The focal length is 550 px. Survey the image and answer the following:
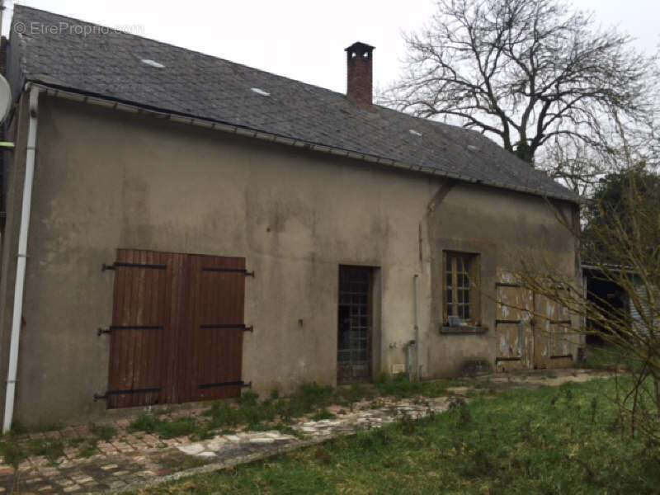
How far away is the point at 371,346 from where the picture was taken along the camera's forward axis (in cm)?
935

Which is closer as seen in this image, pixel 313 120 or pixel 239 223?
pixel 239 223

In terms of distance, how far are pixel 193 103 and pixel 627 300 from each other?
6.12 m

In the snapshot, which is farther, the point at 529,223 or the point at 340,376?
the point at 529,223

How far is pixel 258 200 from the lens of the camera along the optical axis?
8.05m

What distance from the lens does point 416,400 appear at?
7.88m

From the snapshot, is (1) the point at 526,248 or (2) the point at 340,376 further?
(1) the point at 526,248

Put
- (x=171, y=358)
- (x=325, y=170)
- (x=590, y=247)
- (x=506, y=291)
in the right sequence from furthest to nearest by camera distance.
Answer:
(x=506, y=291), (x=325, y=170), (x=171, y=358), (x=590, y=247)

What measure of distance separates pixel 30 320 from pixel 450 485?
488 cm

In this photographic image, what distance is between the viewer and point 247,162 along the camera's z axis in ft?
26.2

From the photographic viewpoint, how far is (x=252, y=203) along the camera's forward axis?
26.2ft

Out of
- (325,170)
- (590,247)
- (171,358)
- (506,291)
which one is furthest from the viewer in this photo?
(506,291)

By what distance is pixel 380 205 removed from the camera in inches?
372

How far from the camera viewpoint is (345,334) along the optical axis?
925cm

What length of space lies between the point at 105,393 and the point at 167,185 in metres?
2.74

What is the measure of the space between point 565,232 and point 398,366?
228 inches

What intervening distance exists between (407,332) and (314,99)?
5209 millimetres

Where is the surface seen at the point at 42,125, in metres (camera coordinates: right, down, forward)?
(-3.39, -1.43, 6.46)

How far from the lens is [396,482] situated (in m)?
4.34

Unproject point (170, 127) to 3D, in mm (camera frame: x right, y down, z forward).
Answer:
(-2149, -1616, 7379)

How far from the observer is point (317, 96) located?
38.7 feet

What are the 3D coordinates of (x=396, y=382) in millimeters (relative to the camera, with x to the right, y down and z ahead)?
(1103, 2239, 9102)

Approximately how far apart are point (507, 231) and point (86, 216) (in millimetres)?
8079
